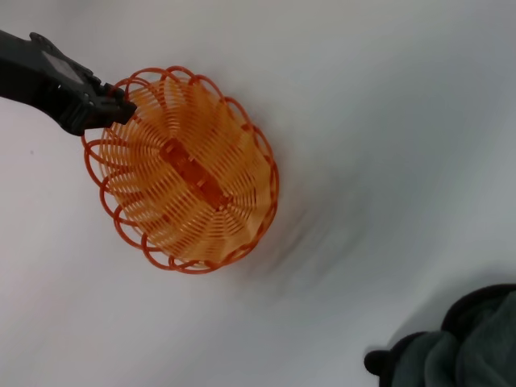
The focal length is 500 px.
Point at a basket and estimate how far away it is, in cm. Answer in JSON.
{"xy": [189, 169], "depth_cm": 34.7}
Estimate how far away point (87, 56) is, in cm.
39.1
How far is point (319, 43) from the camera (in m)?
0.358
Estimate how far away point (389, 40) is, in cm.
34.9
